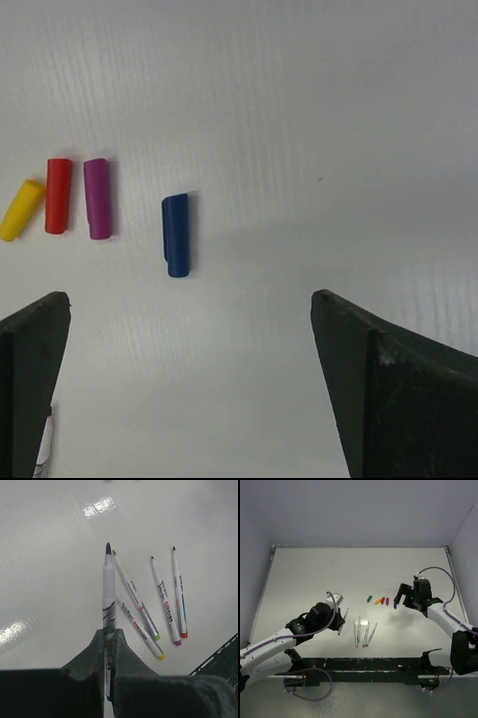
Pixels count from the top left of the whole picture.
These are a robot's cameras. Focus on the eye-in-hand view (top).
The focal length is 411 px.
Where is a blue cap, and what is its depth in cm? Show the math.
Position in the image: (177, 236)
Edges: (175, 195), (177, 277)
Span in pixels = √((177 − 175)² + (277 − 195)²) = 82 px
Real span ≈ 4.1 cm
Distance from the camera = focal length × real span / span in pixels = 411 × 4.1 / 82 = 20.5 cm
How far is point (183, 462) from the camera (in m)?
0.240
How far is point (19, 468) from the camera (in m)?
0.106
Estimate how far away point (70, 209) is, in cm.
22.7
